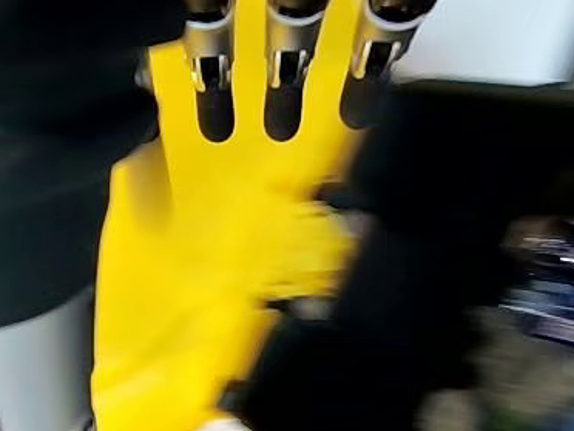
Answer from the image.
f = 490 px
the spot at 6,348 distance from lens: 7.0cm.
the spot at 71,226 → the spot at 170,11 length: 3.4cm.
the spot at 71,226 distance to camera: 6.7cm.
nearer of the spot at 281,115 and the spot at 131,116: The spot at 131,116.
